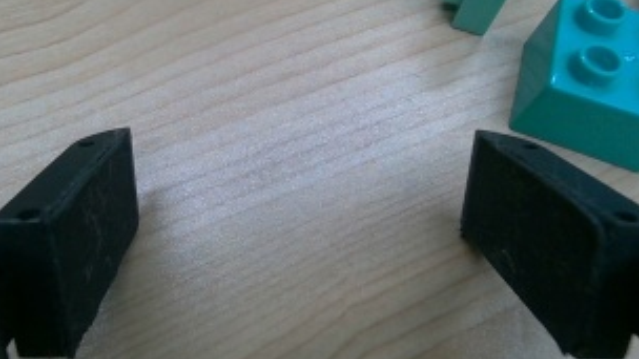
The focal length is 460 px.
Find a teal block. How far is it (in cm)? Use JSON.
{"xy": [608, 101], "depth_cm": 9.7}
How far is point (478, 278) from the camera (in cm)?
9.8
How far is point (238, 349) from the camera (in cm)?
9.1
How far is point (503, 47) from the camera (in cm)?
12.9
